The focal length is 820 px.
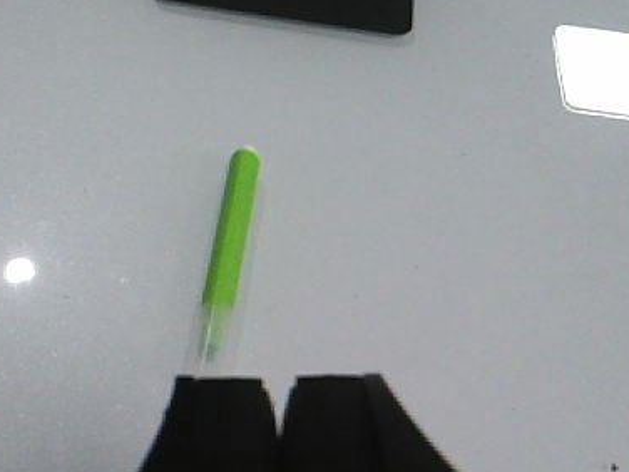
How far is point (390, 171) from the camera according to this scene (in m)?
0.448

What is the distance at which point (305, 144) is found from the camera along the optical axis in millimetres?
451

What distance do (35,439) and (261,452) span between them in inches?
10.72

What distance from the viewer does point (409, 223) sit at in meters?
0.430

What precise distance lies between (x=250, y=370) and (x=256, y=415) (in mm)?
270

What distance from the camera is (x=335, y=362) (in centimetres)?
37.9

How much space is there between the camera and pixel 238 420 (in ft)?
0.335

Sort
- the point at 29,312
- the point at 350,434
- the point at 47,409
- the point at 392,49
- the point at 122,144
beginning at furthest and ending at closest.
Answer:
1. the point at 392,49
2. the point at 122,144
3. the point at 29,312
4. the point at 47,409
5. the point at 350,434

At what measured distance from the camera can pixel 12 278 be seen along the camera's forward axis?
37.8 cm

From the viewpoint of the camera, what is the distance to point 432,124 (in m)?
0.473

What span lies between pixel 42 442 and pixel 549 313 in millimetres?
242

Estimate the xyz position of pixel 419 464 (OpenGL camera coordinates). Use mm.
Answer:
(11, -25, -93)

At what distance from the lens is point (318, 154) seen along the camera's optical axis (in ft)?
1.471

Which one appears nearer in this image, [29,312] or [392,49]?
[29,312]

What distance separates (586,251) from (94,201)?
253 mm

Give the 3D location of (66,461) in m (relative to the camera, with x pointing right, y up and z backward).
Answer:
(-0.102, -0.092, -0.336)

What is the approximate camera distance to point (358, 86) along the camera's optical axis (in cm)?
48.2

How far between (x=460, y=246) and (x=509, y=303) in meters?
0.038

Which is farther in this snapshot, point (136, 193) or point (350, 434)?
point (136, 193)

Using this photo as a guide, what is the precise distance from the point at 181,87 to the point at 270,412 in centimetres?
37.8

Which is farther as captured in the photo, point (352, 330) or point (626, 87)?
point (626, 87)

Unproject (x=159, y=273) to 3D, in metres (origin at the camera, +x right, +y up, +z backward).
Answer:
(-0.074, -0.018, -0.392)

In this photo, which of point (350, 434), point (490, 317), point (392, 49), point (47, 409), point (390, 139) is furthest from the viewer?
point (392, 49)
